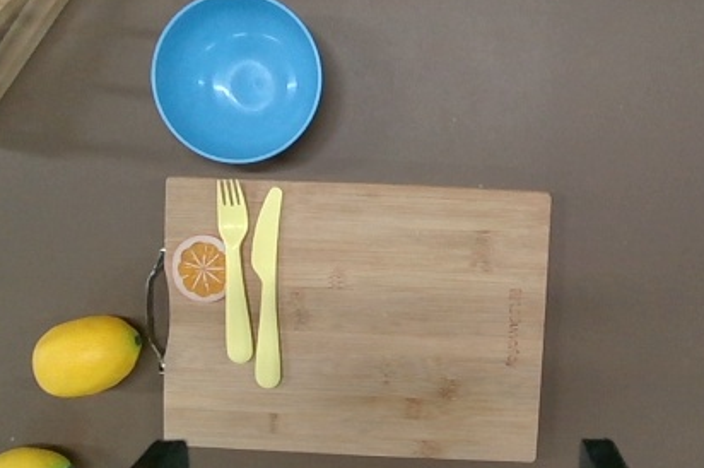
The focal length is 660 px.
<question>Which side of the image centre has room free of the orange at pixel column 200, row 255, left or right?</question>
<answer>right</answer>
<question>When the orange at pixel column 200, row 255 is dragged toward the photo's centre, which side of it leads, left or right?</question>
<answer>right</answer>
